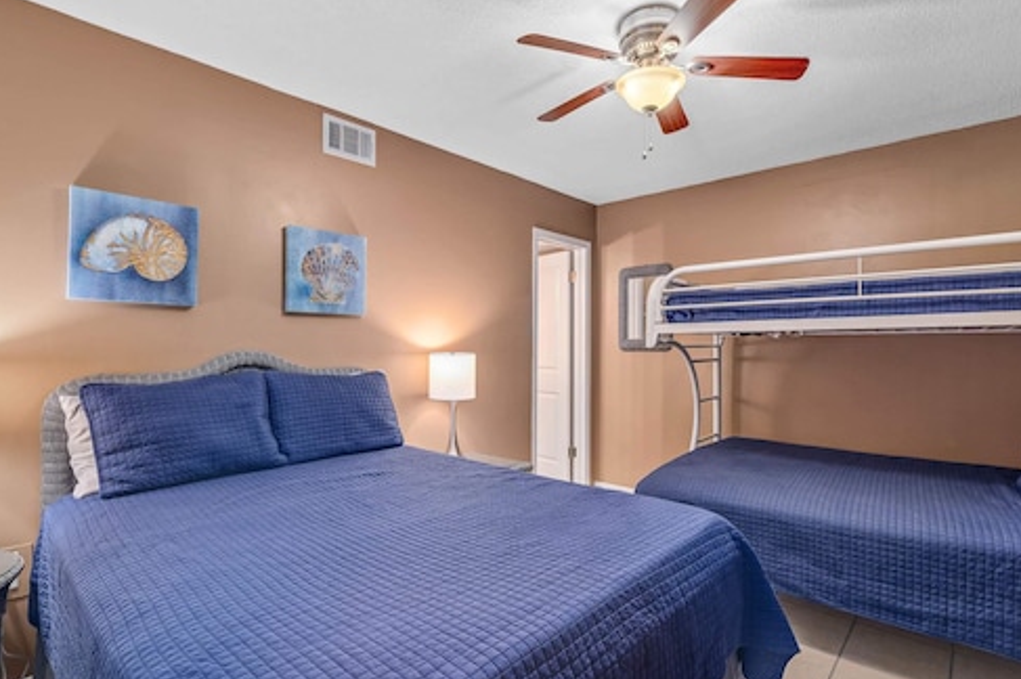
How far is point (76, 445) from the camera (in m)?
1.85
